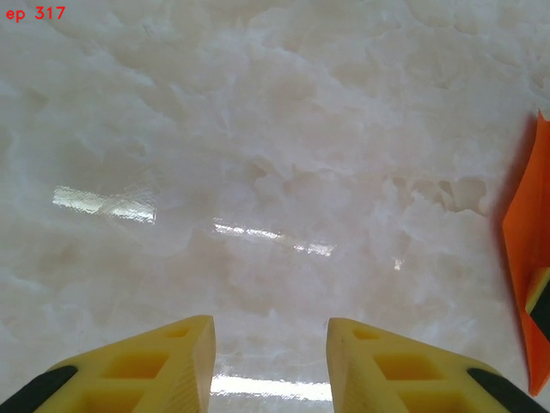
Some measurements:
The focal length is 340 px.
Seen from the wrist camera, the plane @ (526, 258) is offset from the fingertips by 0.18 m right.
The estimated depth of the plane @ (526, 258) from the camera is 0.24 m.
